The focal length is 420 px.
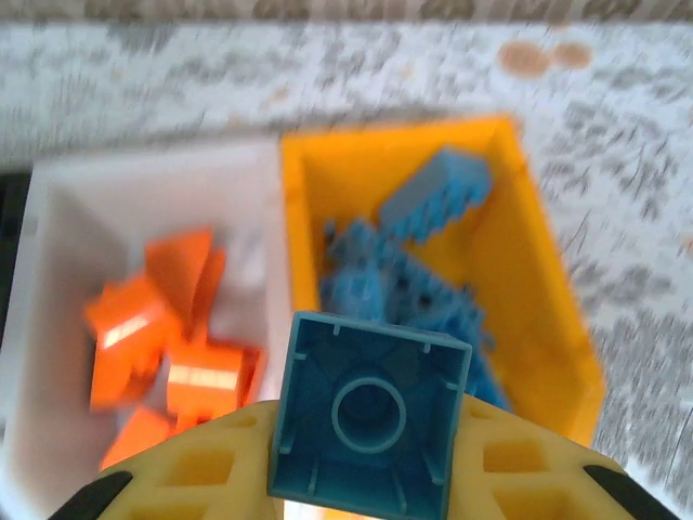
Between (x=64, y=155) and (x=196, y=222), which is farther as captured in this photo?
(x=64, y=155)

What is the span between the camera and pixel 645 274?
26.7cm

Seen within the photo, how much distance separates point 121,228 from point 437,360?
0.216 meters

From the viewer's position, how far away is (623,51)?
34.0cm

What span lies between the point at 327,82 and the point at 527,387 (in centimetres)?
25.5

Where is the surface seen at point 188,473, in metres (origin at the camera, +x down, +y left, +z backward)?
(0.033, 0.025, -0.065)

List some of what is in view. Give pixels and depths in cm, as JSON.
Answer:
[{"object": "yellow-orange bin", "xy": [541, 282], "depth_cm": 18.8}, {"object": "blue brick", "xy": [368, 416], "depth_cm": 8.1}]

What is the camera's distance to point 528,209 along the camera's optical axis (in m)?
0.198

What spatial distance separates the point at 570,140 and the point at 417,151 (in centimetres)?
15.6

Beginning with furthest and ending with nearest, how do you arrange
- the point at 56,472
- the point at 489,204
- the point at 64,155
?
1. the point at 64,155
2. the point at 489,204
3. the point at 56,472

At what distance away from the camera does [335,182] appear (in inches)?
8.95

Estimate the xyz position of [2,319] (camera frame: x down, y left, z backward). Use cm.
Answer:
(2.5, 14.8, -17.8)

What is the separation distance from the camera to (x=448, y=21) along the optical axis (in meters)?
0.360

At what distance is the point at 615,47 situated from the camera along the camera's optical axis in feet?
1.122

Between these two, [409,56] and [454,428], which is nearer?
[454,428]

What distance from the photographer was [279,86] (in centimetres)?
32.5

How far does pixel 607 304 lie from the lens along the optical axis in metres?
0.259

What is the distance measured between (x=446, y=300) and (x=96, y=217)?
0.193m
